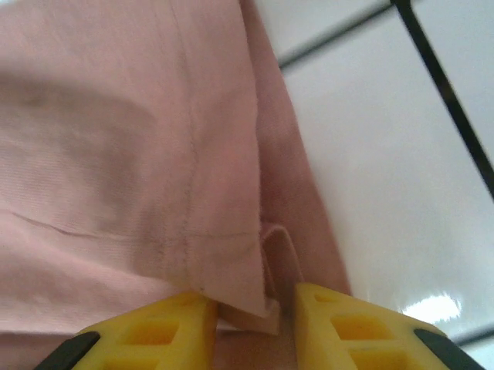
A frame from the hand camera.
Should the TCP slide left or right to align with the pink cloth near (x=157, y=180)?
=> left
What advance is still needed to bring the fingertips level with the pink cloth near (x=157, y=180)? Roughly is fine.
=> 21 mm
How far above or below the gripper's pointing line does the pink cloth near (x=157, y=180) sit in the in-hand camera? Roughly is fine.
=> up by 31 mm
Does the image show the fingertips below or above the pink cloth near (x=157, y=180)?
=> below
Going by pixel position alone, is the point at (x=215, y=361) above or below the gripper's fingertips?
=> below
